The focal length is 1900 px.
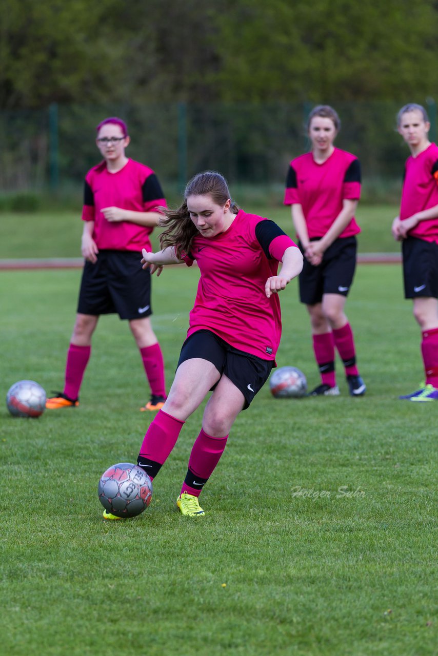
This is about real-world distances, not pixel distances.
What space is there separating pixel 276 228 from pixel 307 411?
565 cm

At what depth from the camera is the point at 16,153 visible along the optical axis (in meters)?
62.3

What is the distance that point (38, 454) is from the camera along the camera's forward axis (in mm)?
12234

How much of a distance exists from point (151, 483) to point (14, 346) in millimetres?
13009

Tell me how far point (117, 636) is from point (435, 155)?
9.55 meters

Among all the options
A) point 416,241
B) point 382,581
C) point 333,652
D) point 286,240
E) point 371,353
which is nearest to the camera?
point 333,652

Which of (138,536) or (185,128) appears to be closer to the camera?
(138,536)

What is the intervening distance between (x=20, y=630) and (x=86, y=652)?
43 centimetres

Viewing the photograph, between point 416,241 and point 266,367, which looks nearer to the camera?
point 266,367

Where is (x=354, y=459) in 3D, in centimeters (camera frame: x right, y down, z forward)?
(85, 83, 1192)

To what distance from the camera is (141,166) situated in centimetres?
1524

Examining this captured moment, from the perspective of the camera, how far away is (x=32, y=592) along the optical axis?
7.49 meters

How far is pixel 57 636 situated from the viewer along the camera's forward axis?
264 inches

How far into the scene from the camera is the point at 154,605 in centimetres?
720

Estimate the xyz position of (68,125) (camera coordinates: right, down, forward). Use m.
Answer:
(-4.91, -6.62, 62.06)

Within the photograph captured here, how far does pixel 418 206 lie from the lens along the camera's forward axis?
16.0 m

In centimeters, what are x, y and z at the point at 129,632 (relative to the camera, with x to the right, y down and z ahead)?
(-32, 108, 674)

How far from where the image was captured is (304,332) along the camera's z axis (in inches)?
960

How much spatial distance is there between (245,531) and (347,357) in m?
7.49

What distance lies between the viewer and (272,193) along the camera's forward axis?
64.2 m

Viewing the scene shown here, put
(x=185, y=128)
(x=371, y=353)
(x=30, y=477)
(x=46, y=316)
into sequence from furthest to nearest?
(x=185, y=128) > (x=46, y=316) > (x=371, y=353) > (x=30, y=477)

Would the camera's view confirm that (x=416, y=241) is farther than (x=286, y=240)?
Yes

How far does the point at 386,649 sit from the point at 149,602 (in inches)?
44.8
